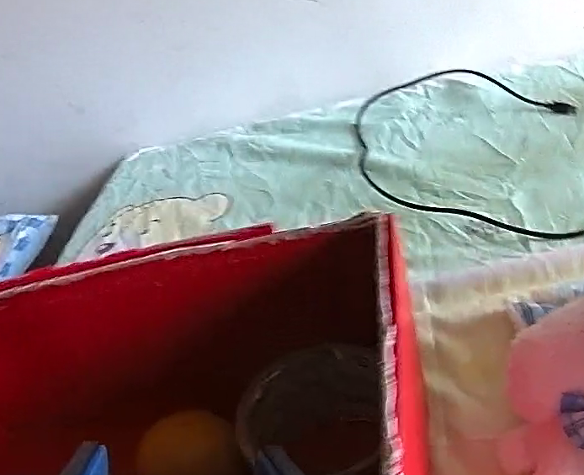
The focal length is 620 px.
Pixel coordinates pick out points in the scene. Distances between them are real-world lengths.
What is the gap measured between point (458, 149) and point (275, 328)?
305 mm

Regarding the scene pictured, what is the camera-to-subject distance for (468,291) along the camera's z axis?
1.304 feet

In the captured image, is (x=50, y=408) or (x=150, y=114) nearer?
(x=50, y=408)

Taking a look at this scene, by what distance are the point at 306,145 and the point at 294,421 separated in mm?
363

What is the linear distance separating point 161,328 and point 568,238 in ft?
0.920

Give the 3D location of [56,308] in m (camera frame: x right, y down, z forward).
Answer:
(-0.124, 0.037, 0.316)

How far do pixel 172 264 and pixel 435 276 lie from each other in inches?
7.83

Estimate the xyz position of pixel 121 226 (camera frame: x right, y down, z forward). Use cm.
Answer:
(-16.8, -1.3, 61.0)

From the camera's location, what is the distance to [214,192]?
60.9 cm

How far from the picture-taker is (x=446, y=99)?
2.029ft

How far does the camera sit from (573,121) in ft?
1.714

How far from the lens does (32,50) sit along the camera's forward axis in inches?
26.73

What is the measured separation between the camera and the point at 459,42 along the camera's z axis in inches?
24.80

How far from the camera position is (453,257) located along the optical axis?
0.430 meters

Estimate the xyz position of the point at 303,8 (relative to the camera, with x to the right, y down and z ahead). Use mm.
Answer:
(18, -239, 631)

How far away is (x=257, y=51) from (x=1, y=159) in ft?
1.235

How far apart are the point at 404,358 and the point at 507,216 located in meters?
0.261

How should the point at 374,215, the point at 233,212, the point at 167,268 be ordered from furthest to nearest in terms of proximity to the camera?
1. the point at 233,212
2. the point at 167,268
3. the point at 374,215

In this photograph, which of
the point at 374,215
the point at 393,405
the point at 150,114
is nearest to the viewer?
the point at 393,405

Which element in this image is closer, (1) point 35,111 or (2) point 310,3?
(2) point 310,3

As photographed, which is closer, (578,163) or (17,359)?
(17,359)

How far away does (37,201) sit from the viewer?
0.805 meters

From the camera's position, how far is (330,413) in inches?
12.74
